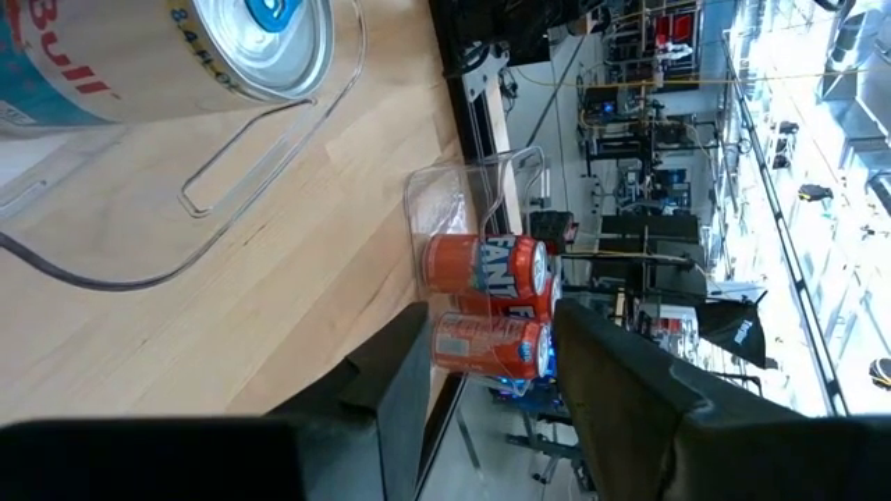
(1) In a swap of the silver can @ 125,61 and the red cylindrical soda can @ 533,308, is the silver can @ 125,61's trip across the image toward the left or right?
Solution: right
(2) Is the gripper's horizontal pixel coordinate larger or smaller than the red cylindrical soda can @ 533,308's, when x is measured from the left edge of the camera image?
Solution: smaller
(3) If both were the same real size, which would look bigger in the photo: the red cylindrical soda can @ 533,308 or the silver can @ 125,61?
Solution: the silver can
(4) If the red cylindrical soda can @ 533,308 and the silver can @ 125,61 were towed in a line straight toward the camera, would the red cylindrical soda can @ 533,308 be in front?
Solution: no
